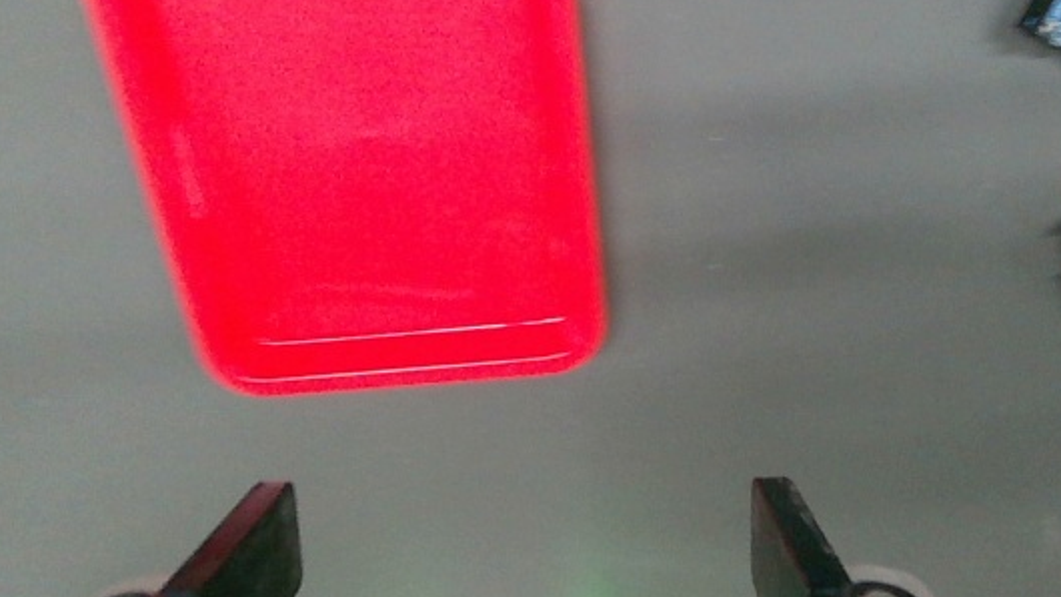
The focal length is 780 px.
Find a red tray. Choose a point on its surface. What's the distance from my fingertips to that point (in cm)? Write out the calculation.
Where the fingertips would meet: pixel (528, 530), depth ≈ 16.4 cm
Red tray: pixel (351, 109), depth ≈ 47.9 cm
Ahead = object depth − fingertip depth = 47.9 − 16.4 = 31.5 cm
Right of the fingertips ≈ -12.9 cm
Down from the fingertips ≈ -14.1 cm
Distance = √(ahead² + right² + down²) = √(31.5² + (-12.9)² + (-14.1)²) = 36.8 cm
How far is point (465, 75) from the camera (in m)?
0.470
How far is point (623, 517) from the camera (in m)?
0.598
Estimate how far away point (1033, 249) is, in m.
0.513
